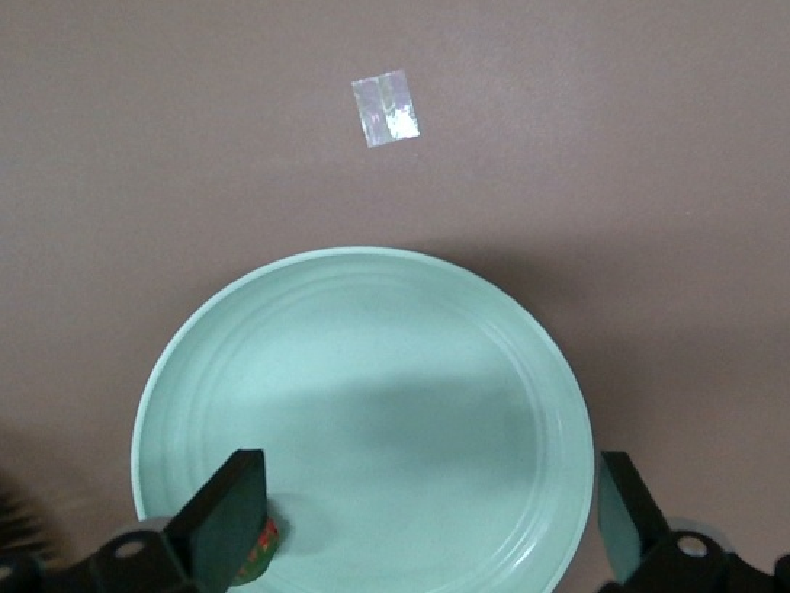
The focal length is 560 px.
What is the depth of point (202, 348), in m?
0.244
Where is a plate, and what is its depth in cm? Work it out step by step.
Position in the image: (363, 390)
Opposite edges: (135, 420), (588, 420)
Size in the image = 588 - 135 = 453 px
Actual size ≈ 19.2 cm
Distance = focal length · actual size / size in the image = 560 · 19.2 / 453 = 23.7 cm
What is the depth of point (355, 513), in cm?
26.4
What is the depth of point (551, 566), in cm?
24.9
